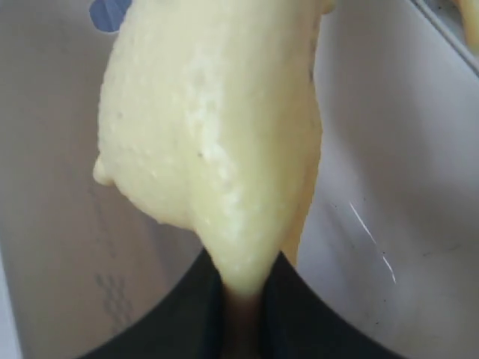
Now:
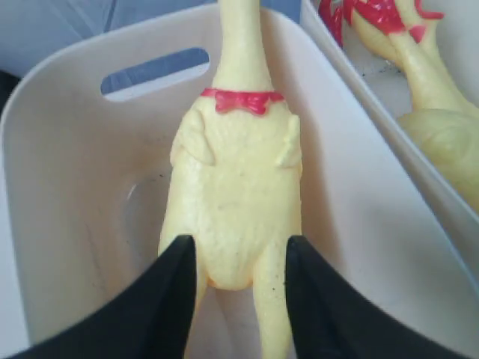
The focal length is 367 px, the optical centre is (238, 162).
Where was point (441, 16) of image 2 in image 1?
out of view
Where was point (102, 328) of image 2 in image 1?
on the gripper
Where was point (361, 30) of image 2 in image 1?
out of view
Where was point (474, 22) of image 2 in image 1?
out of view
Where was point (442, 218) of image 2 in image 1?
out of view
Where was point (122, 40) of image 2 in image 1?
out of view
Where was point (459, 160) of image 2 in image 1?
out of view
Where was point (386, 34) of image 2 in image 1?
out of view
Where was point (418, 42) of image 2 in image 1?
out of view
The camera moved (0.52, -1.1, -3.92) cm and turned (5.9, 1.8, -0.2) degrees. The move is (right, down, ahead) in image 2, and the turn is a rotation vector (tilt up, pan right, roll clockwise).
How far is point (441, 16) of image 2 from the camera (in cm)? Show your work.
Match in image 1: out of view, so can't triangulate
Depth by eye ≈ 27.6 cm
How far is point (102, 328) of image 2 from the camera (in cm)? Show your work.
Match in image 1: it moves with the camera, so can't triangulate
Depth by eye ≈ 6.8 cm
